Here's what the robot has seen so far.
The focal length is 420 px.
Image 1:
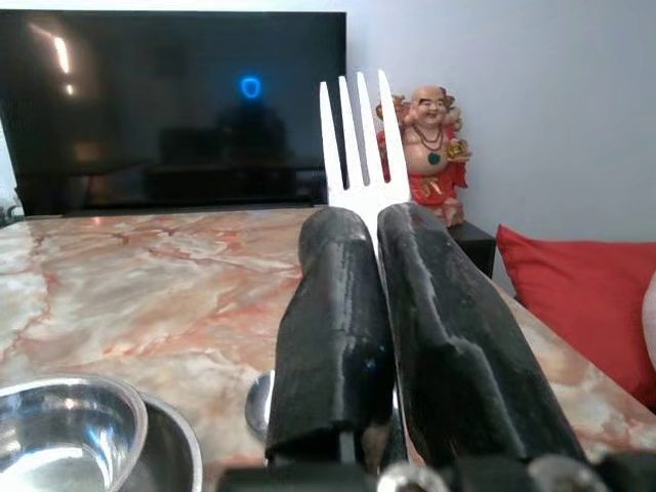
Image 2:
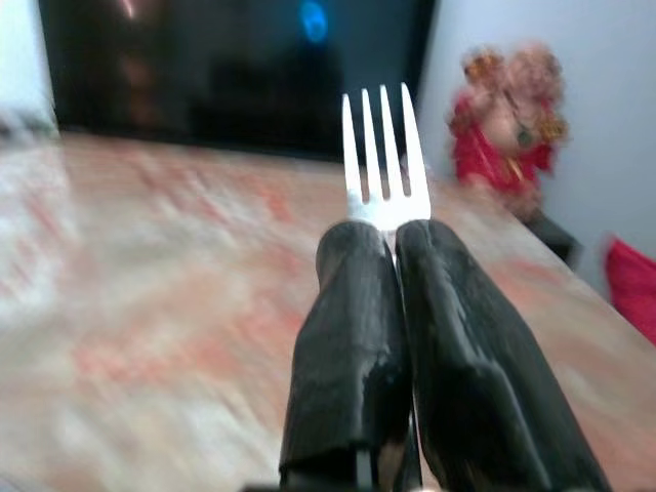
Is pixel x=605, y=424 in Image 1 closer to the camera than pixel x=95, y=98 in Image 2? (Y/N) Y
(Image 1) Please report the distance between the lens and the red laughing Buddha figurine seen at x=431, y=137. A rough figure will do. about 0.95 m
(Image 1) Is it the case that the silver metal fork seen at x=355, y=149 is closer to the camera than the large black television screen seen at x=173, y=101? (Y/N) Y
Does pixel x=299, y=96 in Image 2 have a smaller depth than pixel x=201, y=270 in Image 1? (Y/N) N
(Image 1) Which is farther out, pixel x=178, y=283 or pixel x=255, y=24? pixel x=255, y=24
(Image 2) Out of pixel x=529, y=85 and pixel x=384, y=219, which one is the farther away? pixel x=529, y=85
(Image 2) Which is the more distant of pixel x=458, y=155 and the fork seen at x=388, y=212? pixel x=458, y=155
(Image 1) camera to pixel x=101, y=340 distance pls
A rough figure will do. about 0.36 m
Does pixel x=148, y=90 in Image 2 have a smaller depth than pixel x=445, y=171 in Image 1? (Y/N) Y
